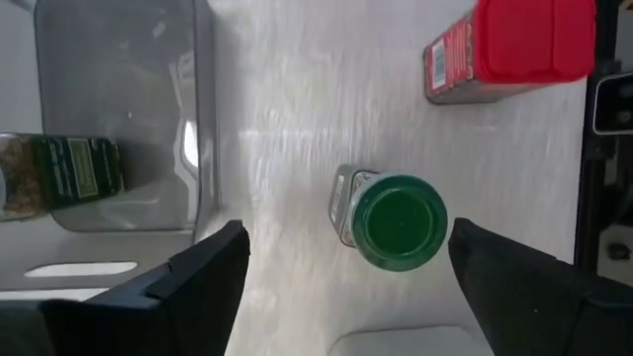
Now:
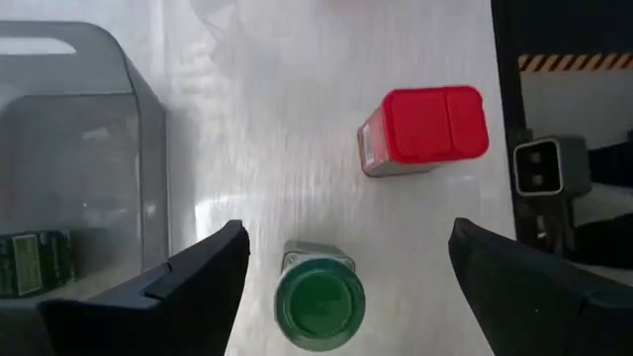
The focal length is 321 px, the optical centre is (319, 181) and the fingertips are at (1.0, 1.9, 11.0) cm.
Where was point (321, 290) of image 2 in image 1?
[401, 209]
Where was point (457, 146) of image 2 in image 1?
[556, 65]
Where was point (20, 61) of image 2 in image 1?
out of view
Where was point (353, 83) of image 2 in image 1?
out of view
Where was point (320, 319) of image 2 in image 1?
[401, 239]
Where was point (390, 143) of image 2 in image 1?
[479, 57]
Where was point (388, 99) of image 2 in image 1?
[482, 3]
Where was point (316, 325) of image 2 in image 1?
[396, 244]
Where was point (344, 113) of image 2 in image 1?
[408, 33]
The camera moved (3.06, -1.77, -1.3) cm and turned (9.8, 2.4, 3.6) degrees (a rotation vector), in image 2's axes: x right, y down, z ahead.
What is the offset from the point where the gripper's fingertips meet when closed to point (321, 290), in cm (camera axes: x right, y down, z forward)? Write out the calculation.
In image 1: (401, 209)
Lens distortion: small
Corrected for the turn = (401, 209) rotated by (-9.8, -2.4, -3.6) degrees = (392, 260)
Parallax in x = 392 - 321 = 71 px
Pixels from centre = 392 - 319 = 73 px
Depth = (focal length * move right - pixels from centre * move ahead) / parallax = (321 * 3.06 - 73 * (-1.3)) / 71 = (982.26 - (-94.9)) / 71 = 1077.16 / 71 = 15.2 cm
Right of the camera = (x - centre x) * depth / focal length = (321 - 319) * 15.2 / 321 = 0.1 cm
Down from the camera = (y - centre y) * depth / focal length = (290 - 181) * 15.2 / 321 = 5.2 cm
Offset = (right, down, depth) - fingertips = (0.1, 5.2, 15.2) - (1.0, 1.9, 11.0) = (-0.9, 3.3, 4.2) cm
Is that point where the fingertips would close? no
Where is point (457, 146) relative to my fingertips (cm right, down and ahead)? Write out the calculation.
In image 1: (556, 65)
Lens distortion: small
Corrected for the turn = (556, 65) rotated by (-9.8, -2.4, -3.6) degrees = (520, 113)
Parallax in x = 520 - 457 = 63 px
Pixels from centre = 520 - 319 = 201 px
Depth = (focal length * move right - pixels from centre * move ahead) / parallax = (321 * 3.06 - 201 * (-1.3)) / 63 = (982.26 - (-261.3)) / 63 = 1243.56 / 63 = 19.7 cm
Right of the camera = (x - centre x) * depth / focal length = (457 - 319) * 19.7 / 321 = 8.5 cm
Down from the camera = (y - centre y) * depth / focal length = (146 - 181) * 19.7 / 321 = -2.1 cm
Offset = (right, down, depth) - fingertips = (8.5, -2.1, 19.7) - (1.0, 1.9, 11.0) = (7.5, -4.0, 8.7) cm
Is that point where the fingertips would close? no
